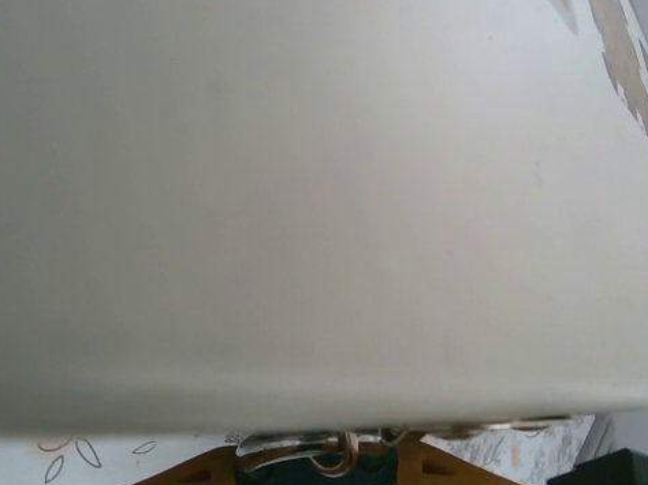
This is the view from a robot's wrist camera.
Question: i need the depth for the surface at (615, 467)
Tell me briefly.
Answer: 17.1 centimetres or so.

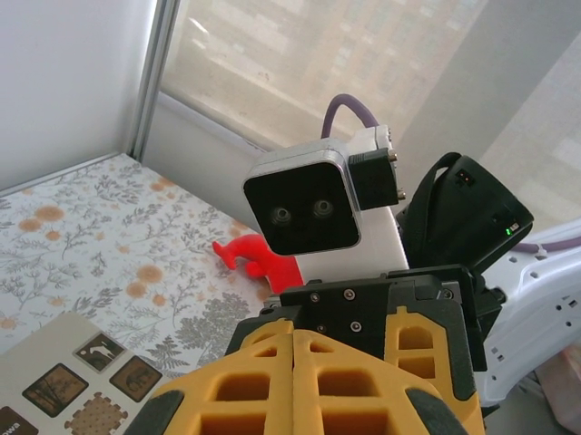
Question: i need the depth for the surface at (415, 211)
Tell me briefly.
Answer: 22.4 centimetres or so.

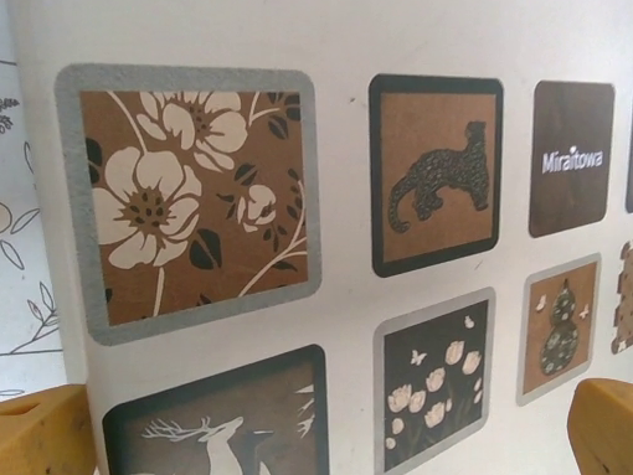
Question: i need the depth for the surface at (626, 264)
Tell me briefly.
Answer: 15.7 centimetres or so.

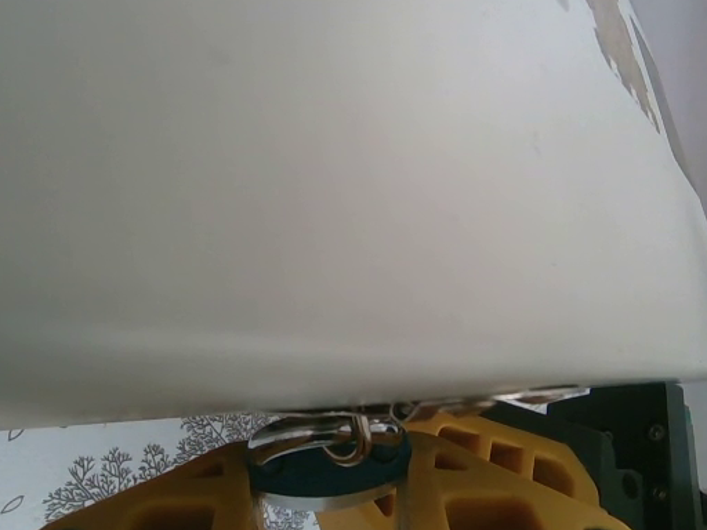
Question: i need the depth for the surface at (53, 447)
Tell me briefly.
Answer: 14.1 centimetres or so.

